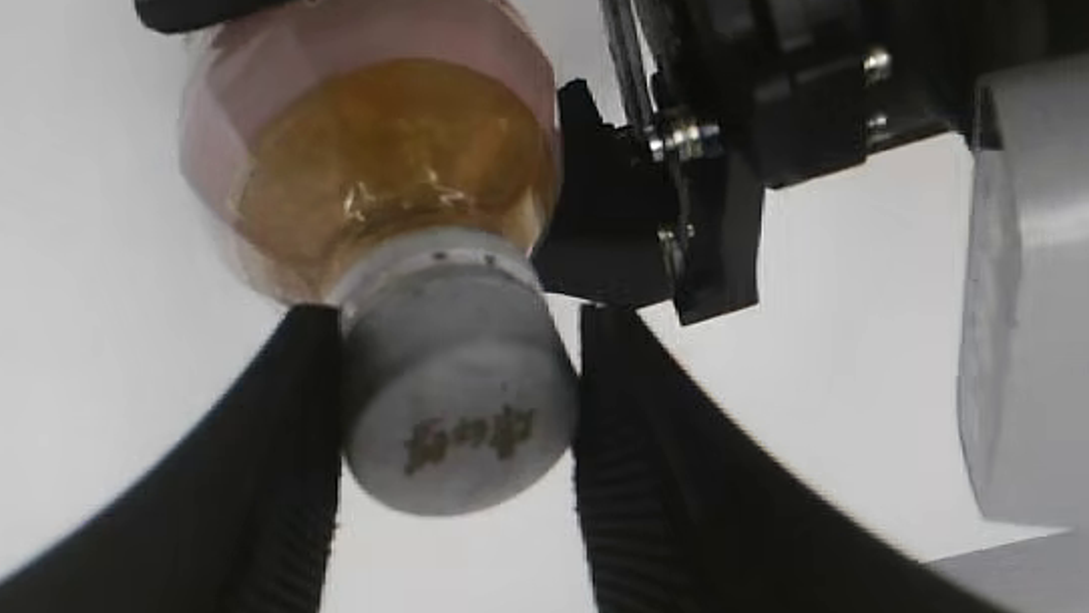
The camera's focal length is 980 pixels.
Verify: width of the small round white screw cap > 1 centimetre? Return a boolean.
True
